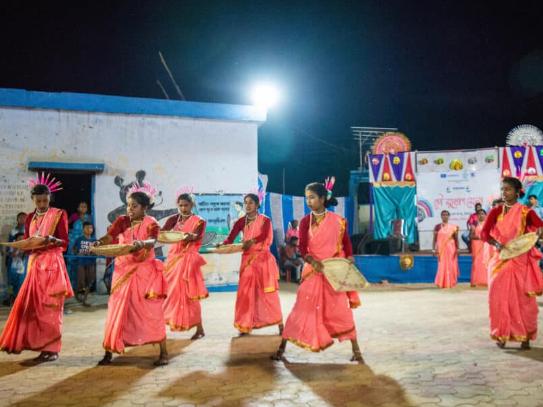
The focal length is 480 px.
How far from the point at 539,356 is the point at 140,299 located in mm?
4202

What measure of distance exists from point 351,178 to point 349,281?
15.7m

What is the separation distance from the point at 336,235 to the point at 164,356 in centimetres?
215

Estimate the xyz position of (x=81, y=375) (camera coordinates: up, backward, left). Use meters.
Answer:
(-1.61, -4.48, 1.77)

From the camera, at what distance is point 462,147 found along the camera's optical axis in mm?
25801

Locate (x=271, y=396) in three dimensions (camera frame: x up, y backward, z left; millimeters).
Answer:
(-1526, -3791, 0)

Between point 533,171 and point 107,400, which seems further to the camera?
point 533,171

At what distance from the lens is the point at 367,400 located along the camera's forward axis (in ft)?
12.0

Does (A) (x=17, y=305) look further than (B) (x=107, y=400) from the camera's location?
Yes

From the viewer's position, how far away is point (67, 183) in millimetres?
11938

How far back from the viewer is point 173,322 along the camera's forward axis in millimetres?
6078

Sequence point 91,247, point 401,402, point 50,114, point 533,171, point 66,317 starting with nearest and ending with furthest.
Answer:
point 401,402, point 91,247, point 66,317, point 50,114, point 533,171

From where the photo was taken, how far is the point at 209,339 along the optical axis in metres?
6.17

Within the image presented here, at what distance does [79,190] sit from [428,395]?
10497mm

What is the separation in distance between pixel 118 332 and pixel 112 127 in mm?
7264

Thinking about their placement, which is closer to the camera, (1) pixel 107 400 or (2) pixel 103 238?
(1) pixel 107 400

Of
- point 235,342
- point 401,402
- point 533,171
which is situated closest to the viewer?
point 401,402

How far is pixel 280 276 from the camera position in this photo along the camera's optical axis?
1388cm

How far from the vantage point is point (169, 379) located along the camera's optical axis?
4302mm

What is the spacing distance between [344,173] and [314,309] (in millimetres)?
20587

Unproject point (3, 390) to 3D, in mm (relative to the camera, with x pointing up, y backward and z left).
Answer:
(-1561, -4019, 2239)

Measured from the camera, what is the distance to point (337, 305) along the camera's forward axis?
15.8ft

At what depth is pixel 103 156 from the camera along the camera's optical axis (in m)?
10.9
